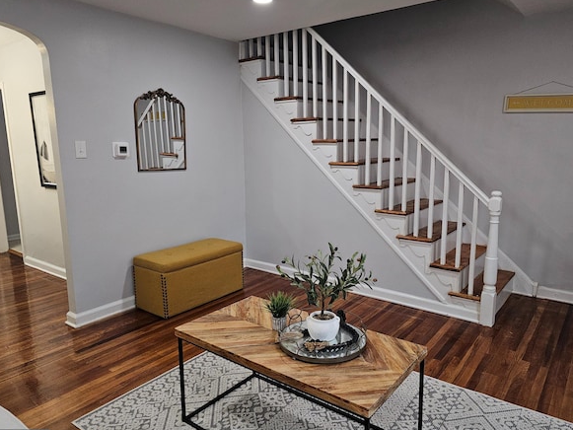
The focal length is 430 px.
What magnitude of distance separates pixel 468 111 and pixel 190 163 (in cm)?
259

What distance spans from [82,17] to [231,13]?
106 cm

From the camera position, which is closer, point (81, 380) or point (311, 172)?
point (81, 380)

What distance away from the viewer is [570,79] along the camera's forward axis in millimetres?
3407

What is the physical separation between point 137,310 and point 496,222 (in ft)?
9.47

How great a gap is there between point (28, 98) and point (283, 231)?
2.85m

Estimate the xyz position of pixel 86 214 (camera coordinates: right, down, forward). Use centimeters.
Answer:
(-150, 0, 323)

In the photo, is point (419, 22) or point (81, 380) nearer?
point (81, 380)

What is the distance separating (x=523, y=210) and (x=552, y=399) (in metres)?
1.93

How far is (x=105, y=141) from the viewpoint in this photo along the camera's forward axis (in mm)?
3292

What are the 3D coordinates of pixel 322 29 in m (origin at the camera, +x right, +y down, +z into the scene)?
(0.39, -2.05, 4.74)

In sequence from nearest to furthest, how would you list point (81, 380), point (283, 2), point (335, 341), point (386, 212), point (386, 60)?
point (335, 341), point (81, 380), point (283, 2), point (386, 212), point (386, 60)

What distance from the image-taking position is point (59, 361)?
2707mm

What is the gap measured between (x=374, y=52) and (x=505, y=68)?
1.30 meters

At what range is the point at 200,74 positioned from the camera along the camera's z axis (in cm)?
397

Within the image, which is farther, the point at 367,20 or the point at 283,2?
the point at 367,20

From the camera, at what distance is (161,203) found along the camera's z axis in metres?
3.77

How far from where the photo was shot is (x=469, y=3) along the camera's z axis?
3.77 m

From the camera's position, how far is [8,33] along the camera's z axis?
3856 millimetres

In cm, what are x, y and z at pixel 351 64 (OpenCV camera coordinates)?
(70, -161, 459)

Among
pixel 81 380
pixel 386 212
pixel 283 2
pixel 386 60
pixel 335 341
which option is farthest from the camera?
pixel 386 60

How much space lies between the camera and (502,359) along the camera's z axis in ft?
8.80

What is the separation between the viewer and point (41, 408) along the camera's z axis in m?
2.22
